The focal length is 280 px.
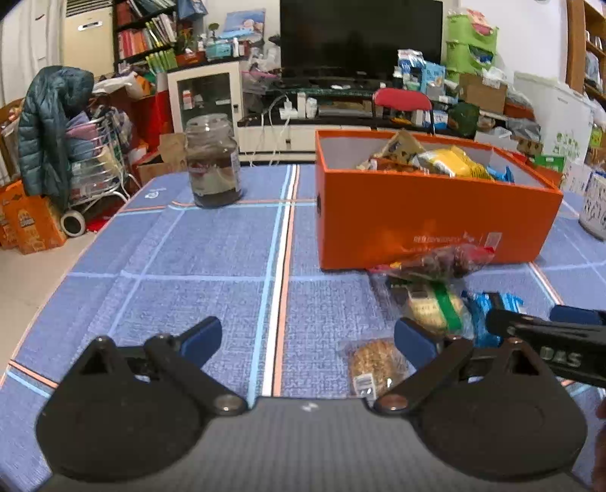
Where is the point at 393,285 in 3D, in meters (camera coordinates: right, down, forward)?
(0.074, 0.031, 0.248)

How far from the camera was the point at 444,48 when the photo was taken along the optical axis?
4.856ft

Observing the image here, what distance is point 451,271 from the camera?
212mm

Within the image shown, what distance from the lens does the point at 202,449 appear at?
0.138 feet

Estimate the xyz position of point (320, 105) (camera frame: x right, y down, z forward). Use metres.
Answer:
(0.047, -0.844, 1.475)

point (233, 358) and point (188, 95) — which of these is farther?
point (188, 95)

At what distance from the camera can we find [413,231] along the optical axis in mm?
251

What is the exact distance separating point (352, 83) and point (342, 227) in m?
1.609

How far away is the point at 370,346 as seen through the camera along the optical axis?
0.605 ft

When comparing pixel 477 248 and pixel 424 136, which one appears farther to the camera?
pixel 424 136

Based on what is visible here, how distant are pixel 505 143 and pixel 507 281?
153.3cm

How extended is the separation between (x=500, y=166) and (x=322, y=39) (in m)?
1.569

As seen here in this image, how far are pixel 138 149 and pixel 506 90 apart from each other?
2268 millimetres

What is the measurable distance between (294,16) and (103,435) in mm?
1933

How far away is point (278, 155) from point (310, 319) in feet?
4.678

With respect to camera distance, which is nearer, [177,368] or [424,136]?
[177,368]

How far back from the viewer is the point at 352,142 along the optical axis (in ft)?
1.186

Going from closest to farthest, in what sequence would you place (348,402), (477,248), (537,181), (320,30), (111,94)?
1. (348,402)
2. (477,248)
3. (537,181)
4. (111,94)
5. (320,30)

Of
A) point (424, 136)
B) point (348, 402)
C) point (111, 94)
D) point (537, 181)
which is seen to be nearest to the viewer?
point (348, 402)

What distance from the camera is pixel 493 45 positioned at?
123.7 centimetres

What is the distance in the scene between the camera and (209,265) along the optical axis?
29.0 centimetres

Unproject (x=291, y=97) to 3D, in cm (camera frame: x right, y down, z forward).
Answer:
(-11.7, -87.0, 142.1)

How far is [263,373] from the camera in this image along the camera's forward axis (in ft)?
0.629
